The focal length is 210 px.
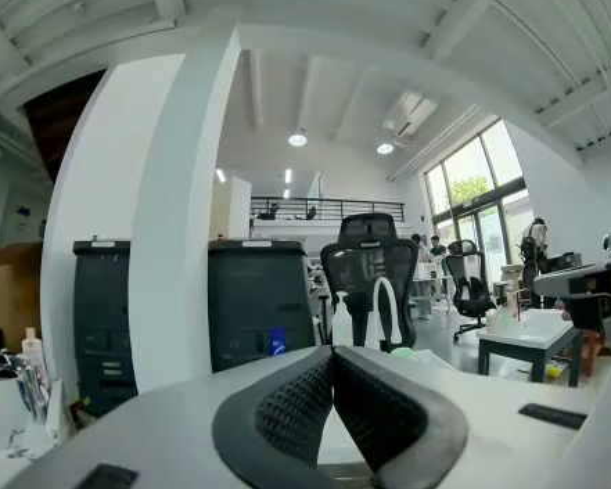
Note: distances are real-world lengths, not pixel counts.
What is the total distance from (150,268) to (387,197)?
756.2 cm

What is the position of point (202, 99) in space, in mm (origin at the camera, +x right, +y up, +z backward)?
(-458, 626, -774)

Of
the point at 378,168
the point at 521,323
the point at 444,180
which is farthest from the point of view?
the point at 378,168

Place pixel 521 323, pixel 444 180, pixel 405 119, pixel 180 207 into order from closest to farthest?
1. pixel 180 207
2. pixel 521 323
3. pixel 405 119
4. pixel 444 180

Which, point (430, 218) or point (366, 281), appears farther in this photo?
point (430, 218)

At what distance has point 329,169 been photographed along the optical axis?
6821 millimetres

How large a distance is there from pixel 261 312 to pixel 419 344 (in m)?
2.296

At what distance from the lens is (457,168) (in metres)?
5.328

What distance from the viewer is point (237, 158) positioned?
6252 millimetres

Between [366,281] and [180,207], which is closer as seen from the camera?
[180,207]

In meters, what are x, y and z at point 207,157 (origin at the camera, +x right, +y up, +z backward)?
(-0.436, 0.380, -0.855)

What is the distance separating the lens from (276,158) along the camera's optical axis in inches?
253.77

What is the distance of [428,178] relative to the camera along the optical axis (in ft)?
21.618

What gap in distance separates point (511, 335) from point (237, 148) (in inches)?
285.94

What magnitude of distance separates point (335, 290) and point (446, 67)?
197.1 cm

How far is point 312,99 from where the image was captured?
5.147 meters

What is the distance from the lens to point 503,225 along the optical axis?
13.176 ft

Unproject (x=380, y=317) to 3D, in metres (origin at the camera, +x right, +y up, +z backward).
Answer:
(0.392, -0.394, -1.032)

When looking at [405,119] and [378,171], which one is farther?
[378,171]

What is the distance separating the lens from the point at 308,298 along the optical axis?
40.97 inches

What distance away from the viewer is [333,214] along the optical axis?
6.907 meters

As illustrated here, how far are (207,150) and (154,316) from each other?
684 millimetres

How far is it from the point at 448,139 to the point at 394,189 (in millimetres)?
2599
